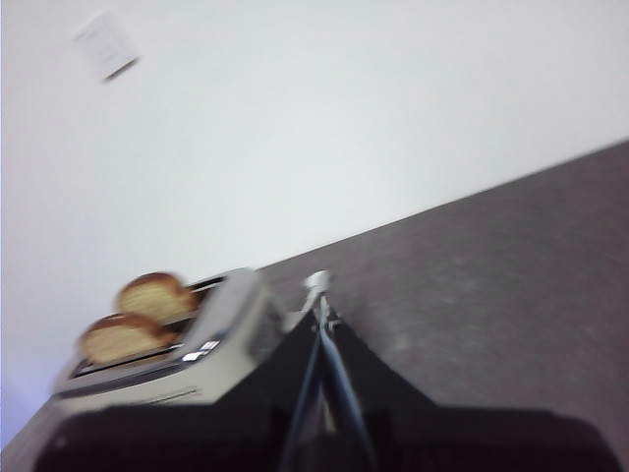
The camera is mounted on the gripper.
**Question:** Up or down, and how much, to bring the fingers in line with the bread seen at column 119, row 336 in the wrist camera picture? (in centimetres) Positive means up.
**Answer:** -18

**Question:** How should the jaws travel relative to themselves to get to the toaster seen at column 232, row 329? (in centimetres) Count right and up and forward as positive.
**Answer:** (-8, -16, 24)

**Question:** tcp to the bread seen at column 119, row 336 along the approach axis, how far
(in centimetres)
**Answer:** 26

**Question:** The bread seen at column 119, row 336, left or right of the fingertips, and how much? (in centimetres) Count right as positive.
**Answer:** -20

